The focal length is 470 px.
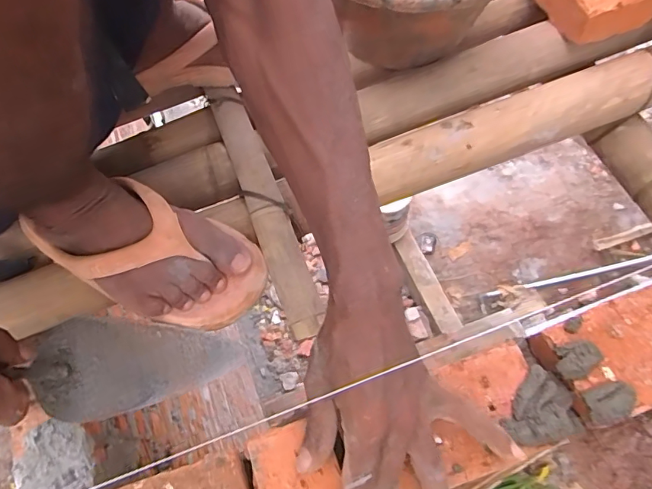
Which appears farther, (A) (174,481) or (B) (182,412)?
(B) (182,412)

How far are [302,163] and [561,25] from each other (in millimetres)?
387

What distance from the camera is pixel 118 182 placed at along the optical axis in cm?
42.0

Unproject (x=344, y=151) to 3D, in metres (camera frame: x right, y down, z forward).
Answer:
(0.012, -0.063, 0.322)

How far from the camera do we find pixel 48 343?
0.380 metres

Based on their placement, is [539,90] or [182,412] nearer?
[539,90]

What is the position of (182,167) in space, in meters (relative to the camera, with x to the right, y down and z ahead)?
(-0.157, -0.084, 0.496)

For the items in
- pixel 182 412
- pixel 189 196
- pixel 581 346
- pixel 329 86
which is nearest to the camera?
pixel 329 86

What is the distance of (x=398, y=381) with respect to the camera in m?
0.330

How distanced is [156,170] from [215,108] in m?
0.098

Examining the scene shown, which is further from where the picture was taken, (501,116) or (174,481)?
(501,116)

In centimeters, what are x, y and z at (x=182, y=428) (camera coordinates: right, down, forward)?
(-25.6, 32.5, 82.5)

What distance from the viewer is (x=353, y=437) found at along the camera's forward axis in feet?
1.020

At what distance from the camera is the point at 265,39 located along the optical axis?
304 millimetres

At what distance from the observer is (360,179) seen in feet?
1.095

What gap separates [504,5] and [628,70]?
156 mm

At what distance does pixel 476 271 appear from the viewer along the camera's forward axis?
2825mm

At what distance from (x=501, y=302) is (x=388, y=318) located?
8.412ft

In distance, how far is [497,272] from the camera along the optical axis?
108.10 inches

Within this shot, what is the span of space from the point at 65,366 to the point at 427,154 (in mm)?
396

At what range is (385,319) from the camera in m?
0.336

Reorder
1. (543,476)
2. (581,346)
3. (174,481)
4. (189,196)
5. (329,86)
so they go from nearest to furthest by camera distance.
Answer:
(329,86), (174,481), (581,346), (189,196), (543,476)
